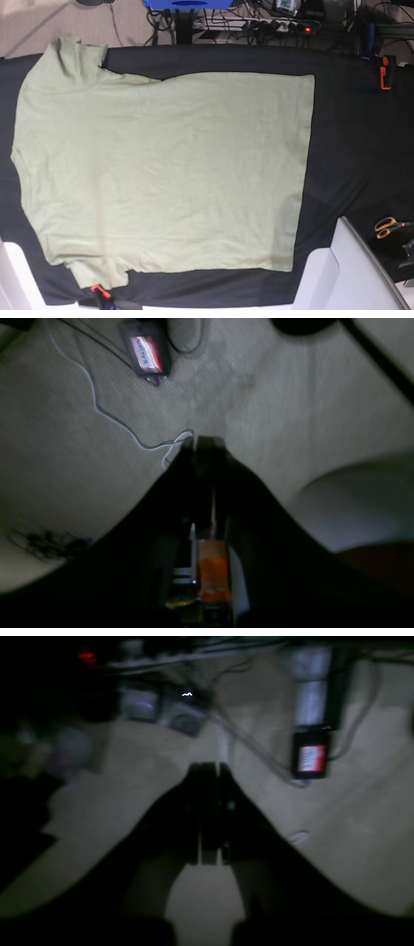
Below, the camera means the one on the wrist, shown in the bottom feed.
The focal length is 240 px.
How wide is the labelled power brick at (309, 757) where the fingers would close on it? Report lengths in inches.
approximately 3.7 in
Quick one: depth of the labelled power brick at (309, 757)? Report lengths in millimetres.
approximately 652 mm
